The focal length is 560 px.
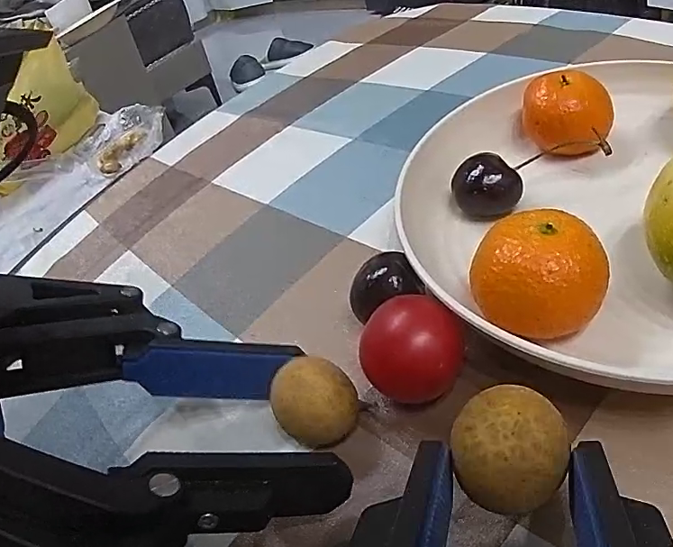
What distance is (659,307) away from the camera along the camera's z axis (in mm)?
171

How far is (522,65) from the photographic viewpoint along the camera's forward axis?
0.357 m

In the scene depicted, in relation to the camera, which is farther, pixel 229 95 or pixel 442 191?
pixel 229 95

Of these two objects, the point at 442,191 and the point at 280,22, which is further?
the point at 280,22

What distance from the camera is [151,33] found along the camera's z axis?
174.0 centimetres

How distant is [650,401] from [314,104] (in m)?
0.327

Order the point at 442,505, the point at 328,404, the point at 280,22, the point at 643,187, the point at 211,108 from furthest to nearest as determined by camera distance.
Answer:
the point at 280,22 → the point at 211,108 → the point at 643,187 → the point at 328,404 → the point at 442,505

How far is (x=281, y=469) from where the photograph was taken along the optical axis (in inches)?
5.69

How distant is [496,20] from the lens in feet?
1.461

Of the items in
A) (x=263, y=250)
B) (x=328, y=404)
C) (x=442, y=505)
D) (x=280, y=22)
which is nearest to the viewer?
(x=442, y=505)

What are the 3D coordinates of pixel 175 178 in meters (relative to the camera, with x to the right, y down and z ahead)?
(-0.122, -0.069, 0.395)

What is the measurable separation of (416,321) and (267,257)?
0.414 feet

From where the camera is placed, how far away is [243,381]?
0.198 metres

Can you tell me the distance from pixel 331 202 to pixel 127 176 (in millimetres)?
235

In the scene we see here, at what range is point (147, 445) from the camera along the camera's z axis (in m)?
0.211

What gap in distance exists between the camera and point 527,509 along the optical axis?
0.117 meters

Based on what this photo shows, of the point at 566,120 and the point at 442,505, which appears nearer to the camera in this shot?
the point at 442,505

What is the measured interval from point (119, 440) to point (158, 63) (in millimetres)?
1853

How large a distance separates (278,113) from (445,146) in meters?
0.199

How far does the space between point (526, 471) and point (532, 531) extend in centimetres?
3.4

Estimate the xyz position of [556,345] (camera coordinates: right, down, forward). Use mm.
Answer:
(72, 24, 171)

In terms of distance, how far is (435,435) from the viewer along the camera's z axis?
0.552 ft

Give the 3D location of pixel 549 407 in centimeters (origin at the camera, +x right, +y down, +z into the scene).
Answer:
(5.0, 3.2, 12.1)
